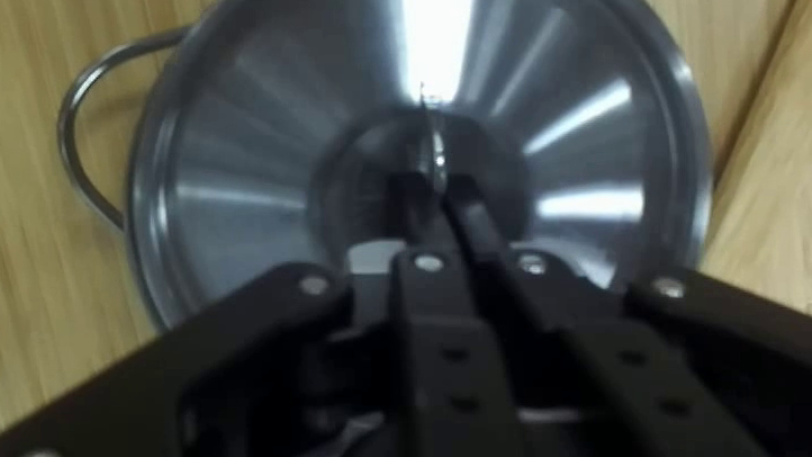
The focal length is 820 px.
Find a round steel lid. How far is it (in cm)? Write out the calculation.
Pixel: (432, 11)
Edge pixels: (138, 131), (691, 82)
Size in pixels = sqrt((691 - 138)**2 + (131 - 82)**2) = 555 px
Real size ~ 11.3 cm
Depth = focal length * real size / size in pixels = 820 * 11.3 / 555 = 16.7 cm
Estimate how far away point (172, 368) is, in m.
0.101
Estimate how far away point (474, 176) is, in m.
0.172
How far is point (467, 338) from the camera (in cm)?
10.1
